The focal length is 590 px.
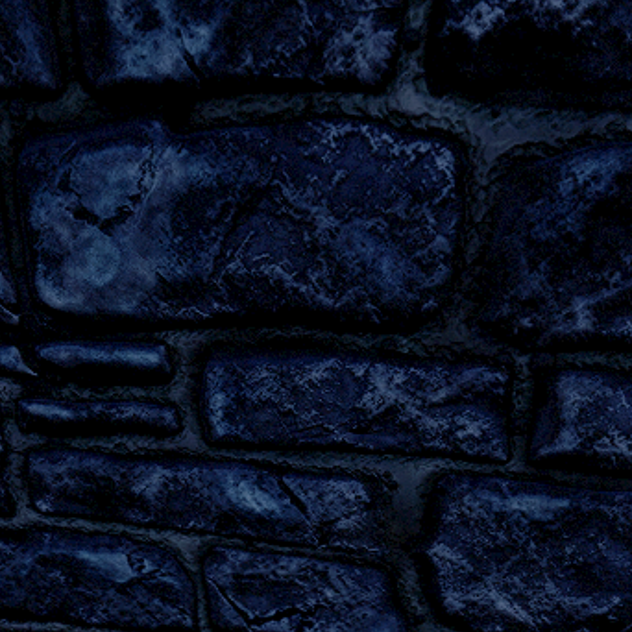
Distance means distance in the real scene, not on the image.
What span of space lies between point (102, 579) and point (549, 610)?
5.39ft

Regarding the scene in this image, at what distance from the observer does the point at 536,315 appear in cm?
159

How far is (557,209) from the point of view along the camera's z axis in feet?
4.69

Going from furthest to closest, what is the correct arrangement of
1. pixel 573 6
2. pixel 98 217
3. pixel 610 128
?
1. pixel 98 217
2. pixel 610 128
3. pixel 573 6

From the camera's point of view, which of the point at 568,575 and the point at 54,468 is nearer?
the point at 54,468

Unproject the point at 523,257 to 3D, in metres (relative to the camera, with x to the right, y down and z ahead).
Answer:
(0.51, -0.15, 1.50)

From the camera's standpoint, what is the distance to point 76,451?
6.27 ft

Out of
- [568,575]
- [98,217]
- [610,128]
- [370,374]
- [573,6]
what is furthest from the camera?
[568,575]

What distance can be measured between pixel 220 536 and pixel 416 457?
764 millimetres

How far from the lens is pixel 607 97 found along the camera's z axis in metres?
1.29

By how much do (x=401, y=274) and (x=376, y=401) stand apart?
16.7 inches

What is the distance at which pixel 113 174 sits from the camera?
140cm

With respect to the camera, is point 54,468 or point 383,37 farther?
point 54,468

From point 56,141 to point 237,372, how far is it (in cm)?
79

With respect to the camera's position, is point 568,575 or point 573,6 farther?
point 568,575

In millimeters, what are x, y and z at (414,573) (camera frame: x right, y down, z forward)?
(338, 895, 2168)

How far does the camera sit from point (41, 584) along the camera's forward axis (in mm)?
2302

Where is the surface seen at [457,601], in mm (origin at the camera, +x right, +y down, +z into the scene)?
(499, 1017, 2241)

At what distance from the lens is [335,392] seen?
1745 mm

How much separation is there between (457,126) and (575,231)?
0.40 meters

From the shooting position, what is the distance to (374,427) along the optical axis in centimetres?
181

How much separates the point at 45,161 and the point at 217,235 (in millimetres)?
457

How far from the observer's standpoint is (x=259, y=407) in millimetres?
1785
